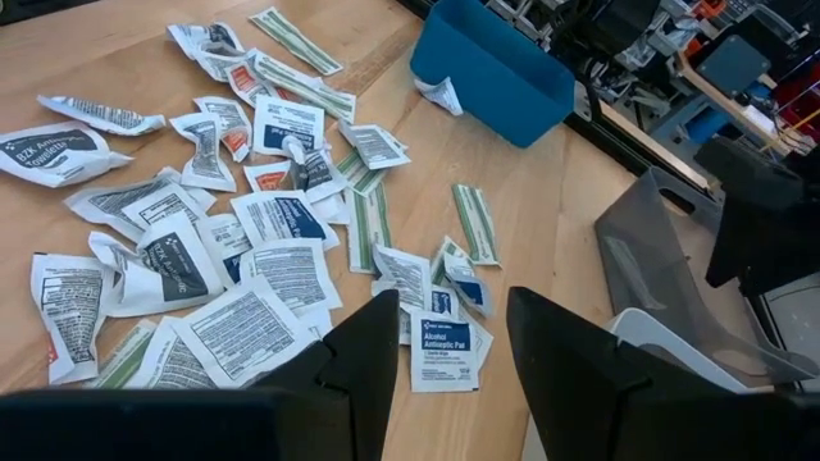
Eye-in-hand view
The white printed packet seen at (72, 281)'s position minus the fingertip position, in camera axes x right, y down, z forward, units of metres: what is it?
(-0.168, 0.004, 0.081)
